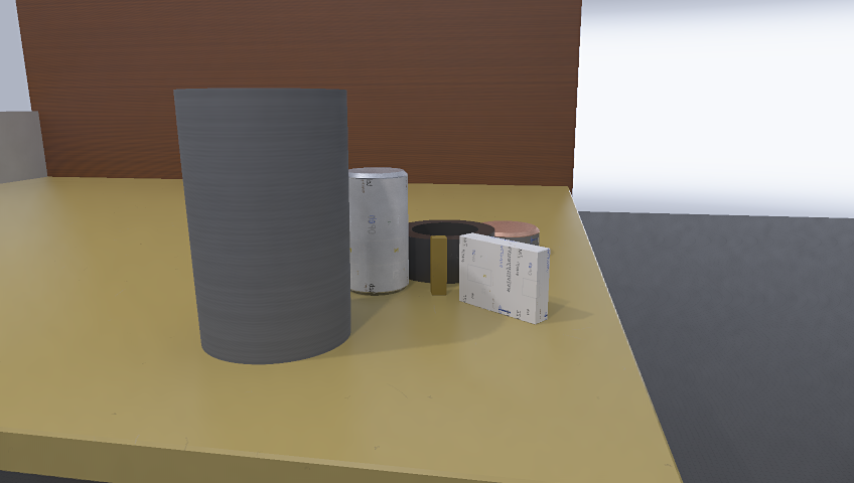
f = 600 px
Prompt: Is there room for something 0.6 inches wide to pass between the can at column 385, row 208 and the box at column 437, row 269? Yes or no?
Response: yes

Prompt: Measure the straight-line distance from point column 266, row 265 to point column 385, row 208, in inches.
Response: 7.0 inches

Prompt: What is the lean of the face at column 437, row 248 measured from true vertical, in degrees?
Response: 0 degrees

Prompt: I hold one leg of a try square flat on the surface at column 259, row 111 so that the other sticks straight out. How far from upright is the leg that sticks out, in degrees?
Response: 90 degrees

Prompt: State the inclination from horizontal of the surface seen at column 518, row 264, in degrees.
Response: 90 degrees

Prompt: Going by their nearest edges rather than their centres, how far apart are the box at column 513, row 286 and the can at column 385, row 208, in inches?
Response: 2.5 inches

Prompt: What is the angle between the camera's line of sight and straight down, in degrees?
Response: 77 degrees

